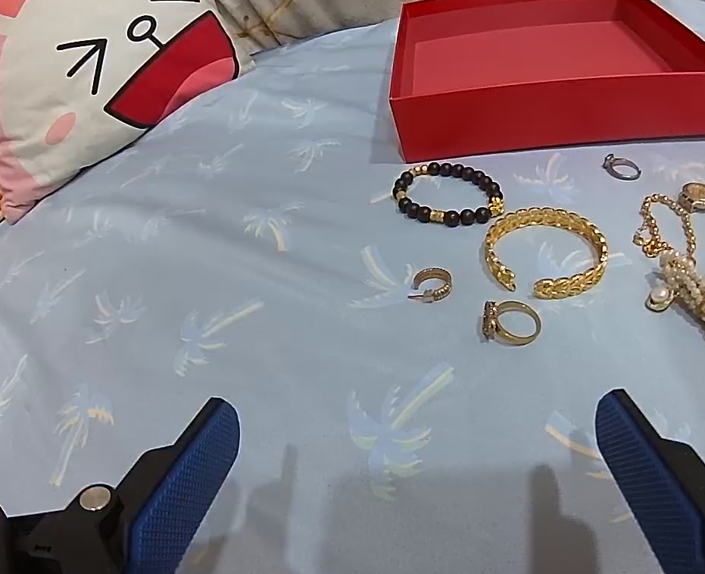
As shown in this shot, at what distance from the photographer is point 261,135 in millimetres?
397

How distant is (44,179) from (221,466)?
48.9 cm

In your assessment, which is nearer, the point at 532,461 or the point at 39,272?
the point at 532,461

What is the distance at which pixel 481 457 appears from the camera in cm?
14.3

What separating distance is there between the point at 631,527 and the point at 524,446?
1.83 inches

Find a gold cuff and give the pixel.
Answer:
[547,254]

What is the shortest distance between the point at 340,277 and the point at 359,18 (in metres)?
0.47

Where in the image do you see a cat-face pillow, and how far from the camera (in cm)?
(96, 53), 42.3 cm

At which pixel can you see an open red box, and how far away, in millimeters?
(566,95), 241 millimeters

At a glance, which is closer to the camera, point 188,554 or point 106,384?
point 188,554

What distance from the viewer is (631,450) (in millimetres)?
85

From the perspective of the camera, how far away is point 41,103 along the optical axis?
0.41m

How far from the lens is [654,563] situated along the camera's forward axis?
0.319ft

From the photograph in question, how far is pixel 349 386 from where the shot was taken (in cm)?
17.8

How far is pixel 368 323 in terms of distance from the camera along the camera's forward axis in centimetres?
20.1

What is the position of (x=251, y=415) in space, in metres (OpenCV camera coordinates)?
(-0.041, 0.051, 0.178)

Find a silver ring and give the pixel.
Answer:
(620, 167)

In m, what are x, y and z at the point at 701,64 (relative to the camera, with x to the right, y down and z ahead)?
(0.259, -0.168, 0.247)

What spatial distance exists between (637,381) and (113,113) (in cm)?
53.6

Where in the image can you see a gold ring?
(510,322)

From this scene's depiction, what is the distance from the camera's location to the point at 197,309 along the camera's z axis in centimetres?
23.5

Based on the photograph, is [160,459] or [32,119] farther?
[32,119]

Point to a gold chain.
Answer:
(664, 227)
